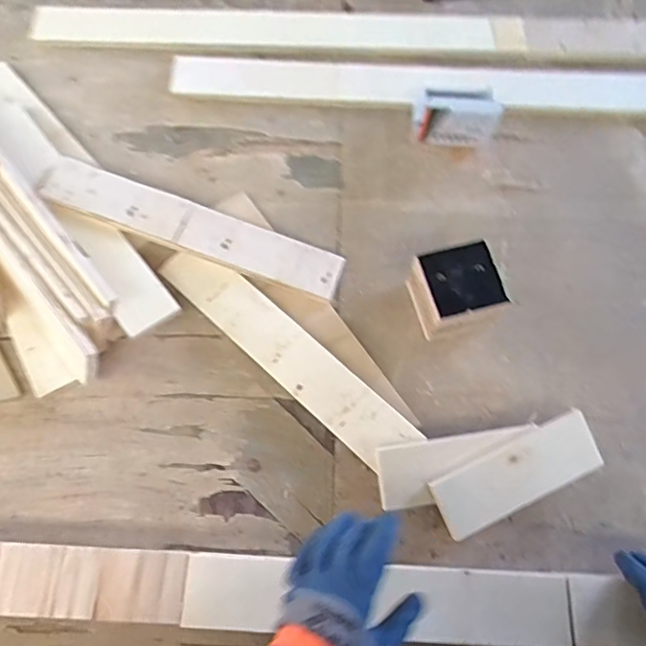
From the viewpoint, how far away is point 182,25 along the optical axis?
922 millimetres

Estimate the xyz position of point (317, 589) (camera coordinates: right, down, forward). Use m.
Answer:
(-0.005, 0.226, 0.436)

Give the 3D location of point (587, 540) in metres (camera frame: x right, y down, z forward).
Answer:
(0.307, 0.254, 0.621)

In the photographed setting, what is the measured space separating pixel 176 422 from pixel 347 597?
321 mm

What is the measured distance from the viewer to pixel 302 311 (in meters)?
0.695

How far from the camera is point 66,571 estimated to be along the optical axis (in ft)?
1.758

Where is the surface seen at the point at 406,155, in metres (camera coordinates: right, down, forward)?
(0.124, -0.249, 0.829)

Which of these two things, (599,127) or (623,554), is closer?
(623,554)

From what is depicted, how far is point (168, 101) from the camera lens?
2.765 feet

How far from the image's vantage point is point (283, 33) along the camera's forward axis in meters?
0.940

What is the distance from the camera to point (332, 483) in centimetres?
63.5

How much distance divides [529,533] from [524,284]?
0.321 metres

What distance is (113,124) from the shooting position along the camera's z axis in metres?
0.828

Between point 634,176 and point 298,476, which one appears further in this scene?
point 634,176

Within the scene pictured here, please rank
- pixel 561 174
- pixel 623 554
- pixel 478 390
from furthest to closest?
pixel 561 174
pixel 478 390
pixel 623 554

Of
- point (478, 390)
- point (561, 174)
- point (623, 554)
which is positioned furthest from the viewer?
point (561, 174)

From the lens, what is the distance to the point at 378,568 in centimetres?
44.5

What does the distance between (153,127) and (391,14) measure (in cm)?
44.0

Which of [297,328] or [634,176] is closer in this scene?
[297,328]

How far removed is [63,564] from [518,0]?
1146mm

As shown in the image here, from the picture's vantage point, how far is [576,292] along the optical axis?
74.2 cm

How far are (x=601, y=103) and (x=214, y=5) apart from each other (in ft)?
2.174

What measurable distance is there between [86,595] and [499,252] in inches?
26.22
